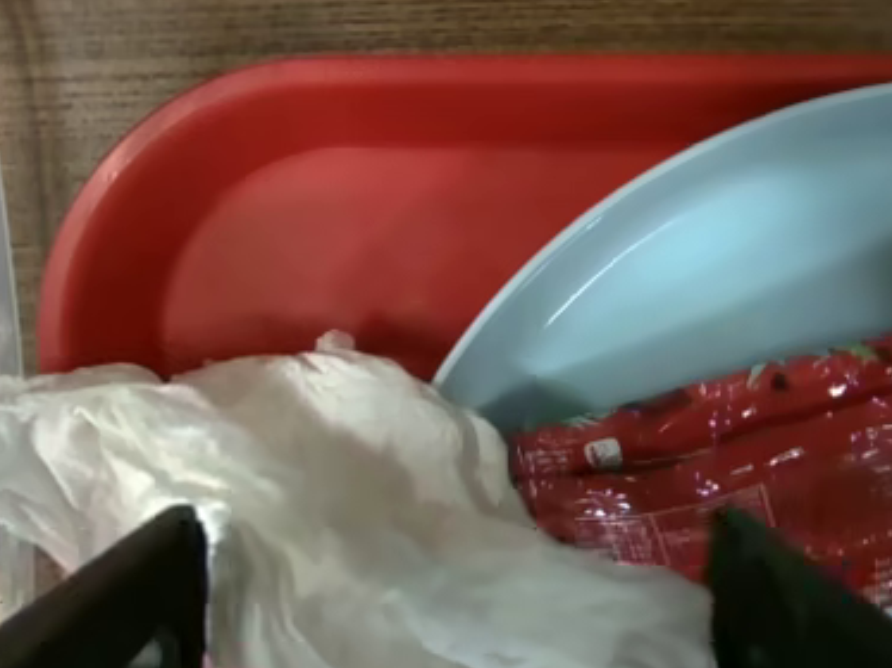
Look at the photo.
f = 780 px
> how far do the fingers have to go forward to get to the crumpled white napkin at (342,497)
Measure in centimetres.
Approx. 1.3 centimetres.
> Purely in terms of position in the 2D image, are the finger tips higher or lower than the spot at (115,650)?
In the 2D image, the finger tips appear higher than the spot at (115,650).
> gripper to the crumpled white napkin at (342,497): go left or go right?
The crumpled white napkin at (342,497)? left.
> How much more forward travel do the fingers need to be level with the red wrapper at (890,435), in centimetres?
The red wrapper at (890,435) is 2.6 centimetres ahead.
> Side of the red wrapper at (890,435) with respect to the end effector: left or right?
Looks like right.
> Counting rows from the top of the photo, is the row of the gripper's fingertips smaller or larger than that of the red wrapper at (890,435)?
The row number is larger for the gripper's fingertips.
